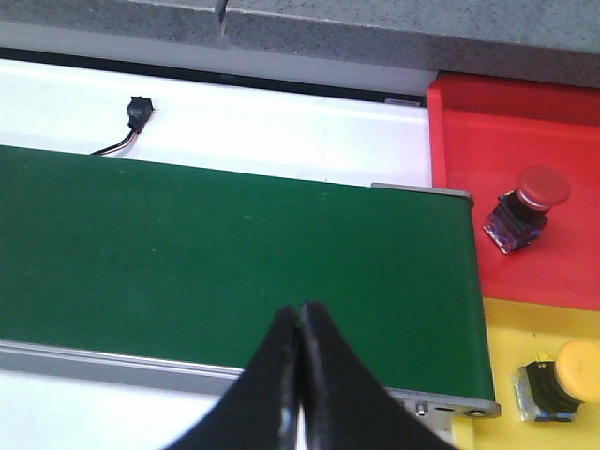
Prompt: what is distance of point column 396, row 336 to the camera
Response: Approximately 283mm.

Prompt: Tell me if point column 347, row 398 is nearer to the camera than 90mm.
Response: Yep.

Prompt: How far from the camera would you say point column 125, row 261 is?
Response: Approximately 307mm.

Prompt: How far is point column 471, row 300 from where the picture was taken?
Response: Approximately 298mm.

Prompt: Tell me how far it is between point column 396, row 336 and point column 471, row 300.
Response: Approximately 57mm.

